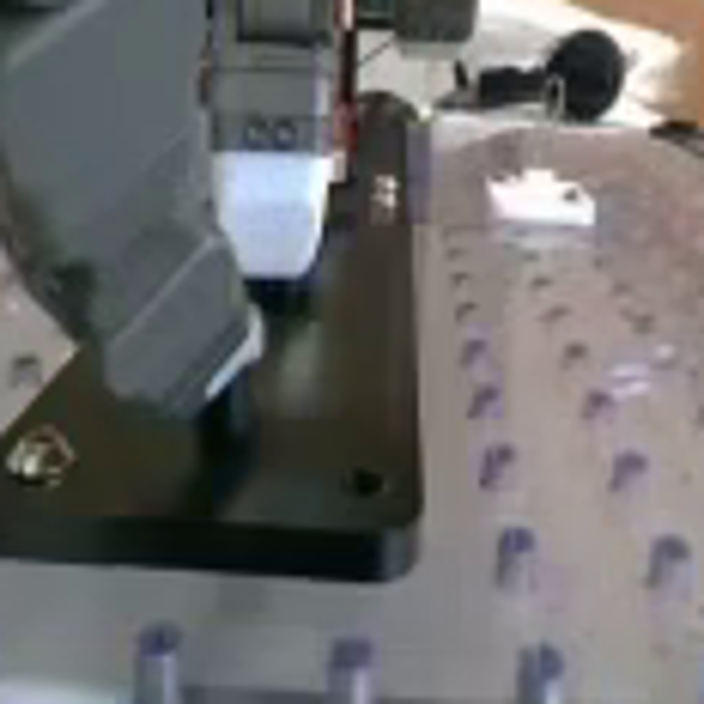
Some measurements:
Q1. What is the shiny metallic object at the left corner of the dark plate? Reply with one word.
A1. Bolt

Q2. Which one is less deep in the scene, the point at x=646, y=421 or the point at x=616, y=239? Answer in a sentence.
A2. The nearer one is the point at x=646, y=421.

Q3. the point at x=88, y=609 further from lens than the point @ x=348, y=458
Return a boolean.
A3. false

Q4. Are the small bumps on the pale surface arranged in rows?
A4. Yes, in rows.

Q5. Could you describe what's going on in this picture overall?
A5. A grey mechanical device, with a pale tip beside it, hangs over a dark flat plate with rounded corners. Around the plate is a pale, shiny surface dotted with rows of small purplish pegs or bumps. The image is quite blurry, and a dark rounded object lies in the background at the top right.

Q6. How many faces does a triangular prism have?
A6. Five faces

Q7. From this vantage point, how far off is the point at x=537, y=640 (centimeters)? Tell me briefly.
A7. 11.8 cm, roughly.

